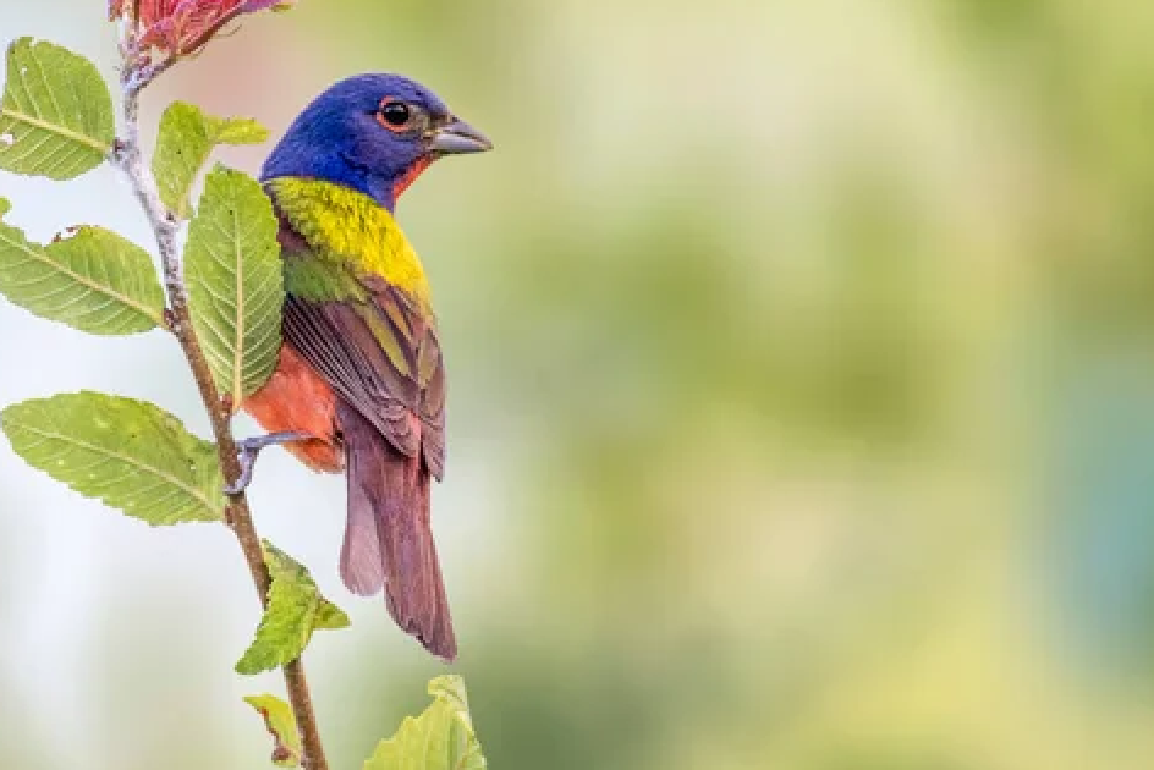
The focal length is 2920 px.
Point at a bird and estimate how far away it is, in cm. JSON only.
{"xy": [363, 333], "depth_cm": 63.4}
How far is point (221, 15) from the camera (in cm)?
48.8
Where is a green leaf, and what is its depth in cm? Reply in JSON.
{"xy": [235, 282], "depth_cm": 50.1}
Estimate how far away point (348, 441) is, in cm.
64.3
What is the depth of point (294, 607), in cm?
48.5
